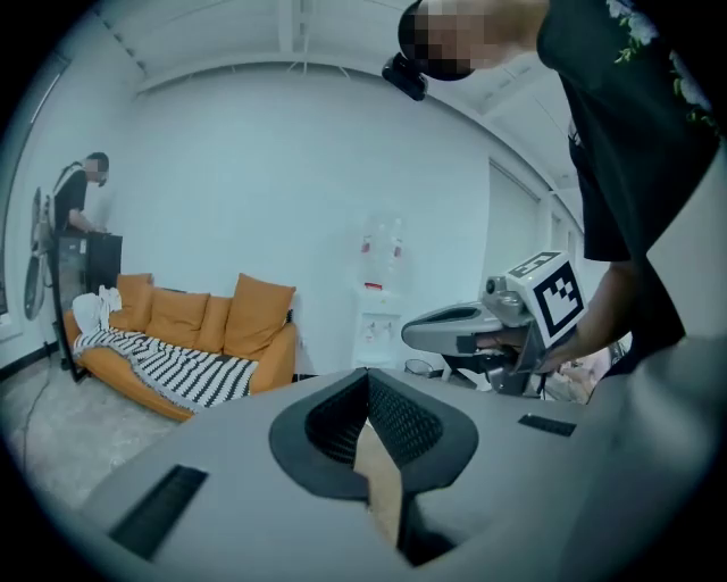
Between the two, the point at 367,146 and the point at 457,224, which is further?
the point at 457,224

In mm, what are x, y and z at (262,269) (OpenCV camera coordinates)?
(-736, -140, 1140)

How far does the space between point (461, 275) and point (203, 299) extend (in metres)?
2.148

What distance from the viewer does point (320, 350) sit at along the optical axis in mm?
1329

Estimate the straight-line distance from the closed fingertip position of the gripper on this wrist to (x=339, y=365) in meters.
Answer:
1.425

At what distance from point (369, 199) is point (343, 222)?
0.277m

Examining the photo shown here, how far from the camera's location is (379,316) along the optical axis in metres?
1.038

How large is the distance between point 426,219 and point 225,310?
1691 mm

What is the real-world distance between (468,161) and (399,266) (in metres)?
1.496

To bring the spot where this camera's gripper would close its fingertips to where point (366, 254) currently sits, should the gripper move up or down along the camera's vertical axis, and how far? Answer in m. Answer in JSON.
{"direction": "up", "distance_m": 0.277}

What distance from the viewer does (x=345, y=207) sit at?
1.205 metres

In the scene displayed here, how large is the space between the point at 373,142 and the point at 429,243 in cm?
98.6

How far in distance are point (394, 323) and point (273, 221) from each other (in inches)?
43.65

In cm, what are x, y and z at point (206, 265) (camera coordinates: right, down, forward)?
(-120.0, -18.1, 102.6)

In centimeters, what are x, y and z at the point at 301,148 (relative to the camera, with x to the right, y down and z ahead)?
(-47.8, -108.0, 105.2)

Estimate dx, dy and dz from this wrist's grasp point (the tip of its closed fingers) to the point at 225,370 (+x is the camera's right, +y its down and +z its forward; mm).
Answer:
(-778, 397, 638)

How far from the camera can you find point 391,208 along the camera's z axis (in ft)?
4.213

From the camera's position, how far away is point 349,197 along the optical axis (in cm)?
119.8

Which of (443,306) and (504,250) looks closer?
(443,306)

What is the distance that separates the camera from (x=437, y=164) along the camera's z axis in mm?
1311

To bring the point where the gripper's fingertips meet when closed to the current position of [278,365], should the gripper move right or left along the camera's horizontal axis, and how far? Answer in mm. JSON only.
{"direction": "left", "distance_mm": 420}

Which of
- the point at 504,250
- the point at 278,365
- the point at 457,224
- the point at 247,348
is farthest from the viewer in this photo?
the point at 504,250

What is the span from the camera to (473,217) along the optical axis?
1479mm

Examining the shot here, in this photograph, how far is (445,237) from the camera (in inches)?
56.51

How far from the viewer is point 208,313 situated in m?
0.910

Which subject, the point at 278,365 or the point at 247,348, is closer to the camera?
the point at 278,365

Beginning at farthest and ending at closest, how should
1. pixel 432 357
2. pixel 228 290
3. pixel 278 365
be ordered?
pixel 432 357, pixel 228 290, pixel 278 365
